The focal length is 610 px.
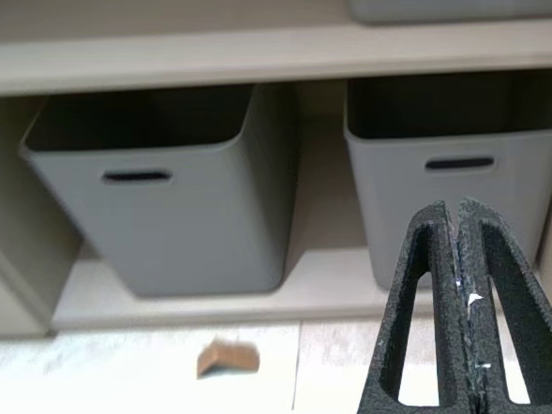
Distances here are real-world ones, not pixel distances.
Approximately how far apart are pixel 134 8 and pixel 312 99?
1.481 ft

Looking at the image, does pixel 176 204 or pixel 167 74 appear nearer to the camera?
pixel 167 74

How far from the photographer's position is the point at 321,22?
2.137ft

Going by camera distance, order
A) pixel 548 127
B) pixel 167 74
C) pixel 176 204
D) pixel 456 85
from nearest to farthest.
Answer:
pixel 167 74 → pixel 548 127 → pixel 176 204 → pixel 456 85

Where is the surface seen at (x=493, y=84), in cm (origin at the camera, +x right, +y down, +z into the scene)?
(32.2, -18.4, 86.7)

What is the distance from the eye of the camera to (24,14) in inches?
29.82

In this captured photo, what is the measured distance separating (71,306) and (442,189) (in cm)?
58.9

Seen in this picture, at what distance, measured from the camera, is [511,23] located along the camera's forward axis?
590 millimetres

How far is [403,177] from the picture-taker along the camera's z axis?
2.284 feet

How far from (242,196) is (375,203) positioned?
0.532 feet

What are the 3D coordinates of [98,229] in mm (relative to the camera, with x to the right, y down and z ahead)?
(-219, 30, 837)

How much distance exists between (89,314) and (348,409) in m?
0.41

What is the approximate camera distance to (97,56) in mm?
678

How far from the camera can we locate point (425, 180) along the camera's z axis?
0.69m

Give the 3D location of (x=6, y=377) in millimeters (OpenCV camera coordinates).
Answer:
(-379, 248, 957)

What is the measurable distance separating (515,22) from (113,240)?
0.57 metres

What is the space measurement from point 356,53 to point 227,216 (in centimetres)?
28.3

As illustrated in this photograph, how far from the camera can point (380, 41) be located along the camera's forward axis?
611mm

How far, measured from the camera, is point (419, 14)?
606 mm

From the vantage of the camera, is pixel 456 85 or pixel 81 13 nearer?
pixel 81 13

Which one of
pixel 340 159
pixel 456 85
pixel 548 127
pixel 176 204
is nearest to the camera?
pixel 548 127

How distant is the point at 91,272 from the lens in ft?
3.33

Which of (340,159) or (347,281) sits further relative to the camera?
(340,159)
